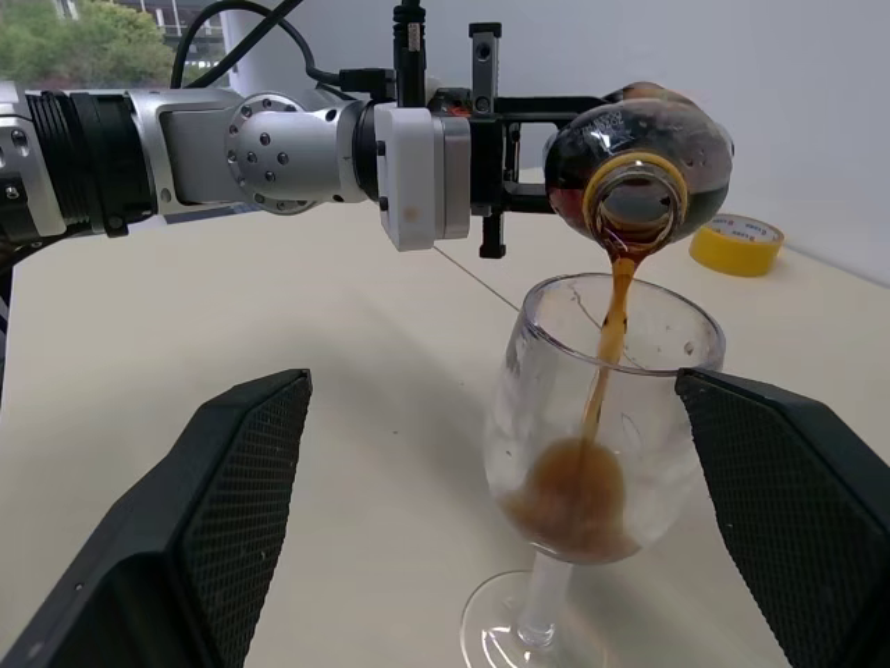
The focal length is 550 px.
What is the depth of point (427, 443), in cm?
35.2
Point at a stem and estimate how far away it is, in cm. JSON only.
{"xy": [536, 625], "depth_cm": 25.1}
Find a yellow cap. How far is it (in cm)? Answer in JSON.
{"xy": [737, 244], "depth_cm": 56.3}
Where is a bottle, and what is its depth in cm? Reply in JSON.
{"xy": [637, 170], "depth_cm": 15.9}
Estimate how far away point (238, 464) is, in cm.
7.0
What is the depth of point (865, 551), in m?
0.059
